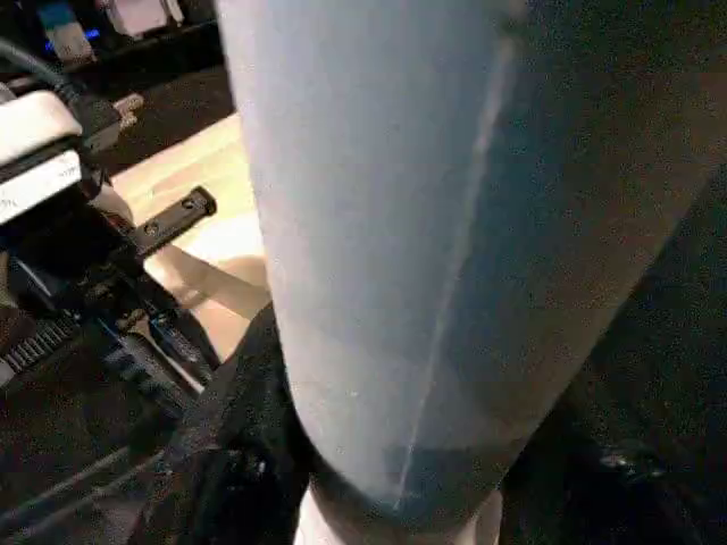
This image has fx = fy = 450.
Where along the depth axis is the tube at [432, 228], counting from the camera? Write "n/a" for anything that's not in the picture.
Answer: 4.3 cm
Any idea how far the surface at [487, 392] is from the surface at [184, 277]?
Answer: 30.4 cm
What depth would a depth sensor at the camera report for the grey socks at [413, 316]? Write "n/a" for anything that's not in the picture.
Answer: n/a
